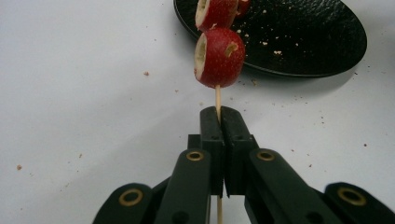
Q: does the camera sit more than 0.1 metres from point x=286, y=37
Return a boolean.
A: True
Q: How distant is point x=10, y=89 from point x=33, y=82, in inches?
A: 0.6 inches.
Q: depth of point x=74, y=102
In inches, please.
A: 6.1 inches.
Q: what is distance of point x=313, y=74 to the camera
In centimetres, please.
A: 16.6 centimetres.
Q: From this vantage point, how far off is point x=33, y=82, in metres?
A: 0.161 metres.
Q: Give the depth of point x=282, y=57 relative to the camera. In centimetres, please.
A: 19.1 centimetres.
